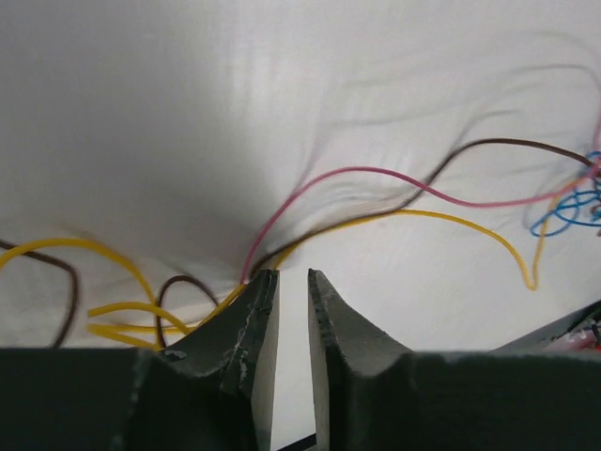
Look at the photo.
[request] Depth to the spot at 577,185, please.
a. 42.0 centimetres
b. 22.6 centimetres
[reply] b.
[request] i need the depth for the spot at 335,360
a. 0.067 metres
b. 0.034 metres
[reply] a.
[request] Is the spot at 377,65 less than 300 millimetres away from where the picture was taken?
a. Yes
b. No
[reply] a.
